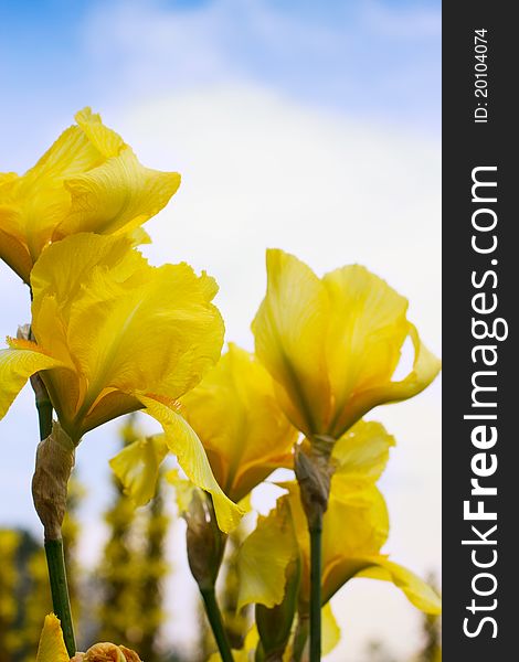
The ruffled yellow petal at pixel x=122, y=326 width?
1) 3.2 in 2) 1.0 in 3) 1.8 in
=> 1
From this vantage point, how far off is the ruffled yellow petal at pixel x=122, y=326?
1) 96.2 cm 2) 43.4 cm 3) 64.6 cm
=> 3
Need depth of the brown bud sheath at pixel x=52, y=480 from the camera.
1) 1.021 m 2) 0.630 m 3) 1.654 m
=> 2
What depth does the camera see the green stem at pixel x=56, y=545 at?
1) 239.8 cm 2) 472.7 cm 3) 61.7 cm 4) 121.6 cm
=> 3
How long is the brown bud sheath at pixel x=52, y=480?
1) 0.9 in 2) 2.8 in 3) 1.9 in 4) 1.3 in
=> 3
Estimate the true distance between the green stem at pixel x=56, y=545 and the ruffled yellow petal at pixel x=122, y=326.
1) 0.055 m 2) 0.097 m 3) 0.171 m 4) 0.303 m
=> 2
